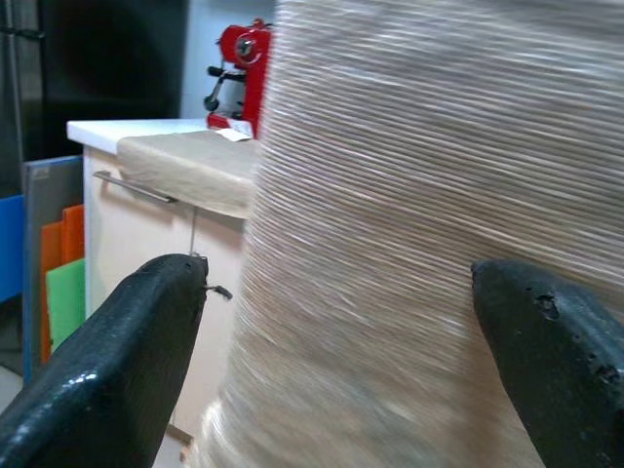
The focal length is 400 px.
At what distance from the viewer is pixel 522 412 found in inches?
3.13

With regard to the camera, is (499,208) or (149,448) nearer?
(149,448)

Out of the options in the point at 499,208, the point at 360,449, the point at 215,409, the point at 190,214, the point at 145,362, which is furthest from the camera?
the point at 190,214

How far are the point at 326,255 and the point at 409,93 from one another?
0.050 meters

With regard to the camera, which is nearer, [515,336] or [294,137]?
[515,336]

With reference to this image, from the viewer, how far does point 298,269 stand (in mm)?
121

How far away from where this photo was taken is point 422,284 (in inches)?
4.17

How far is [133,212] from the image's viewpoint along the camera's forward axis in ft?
2.742

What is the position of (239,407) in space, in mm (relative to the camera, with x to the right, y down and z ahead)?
(-29, 72, 158)

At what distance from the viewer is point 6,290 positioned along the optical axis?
2.839ft

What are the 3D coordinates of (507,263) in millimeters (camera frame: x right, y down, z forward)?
(43, 8, 87)

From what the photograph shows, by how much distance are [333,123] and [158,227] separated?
79.0cm

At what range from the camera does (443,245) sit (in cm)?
10.1

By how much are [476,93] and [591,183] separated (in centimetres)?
3.2

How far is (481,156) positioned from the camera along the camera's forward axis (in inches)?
3.56

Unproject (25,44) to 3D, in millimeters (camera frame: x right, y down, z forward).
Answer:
(-610, -393, 832)

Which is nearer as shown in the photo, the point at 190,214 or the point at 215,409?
the point at 215,409

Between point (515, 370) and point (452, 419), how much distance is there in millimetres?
42

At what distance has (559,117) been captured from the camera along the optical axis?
0.082 m

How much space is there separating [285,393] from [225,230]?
0.641m

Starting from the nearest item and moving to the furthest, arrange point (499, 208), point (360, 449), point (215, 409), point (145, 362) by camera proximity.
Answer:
point (145, 362) → point (499, 208) → point (360, 449) → point (215, 409)

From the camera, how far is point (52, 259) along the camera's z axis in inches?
35.08

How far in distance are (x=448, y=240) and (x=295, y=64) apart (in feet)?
0.203
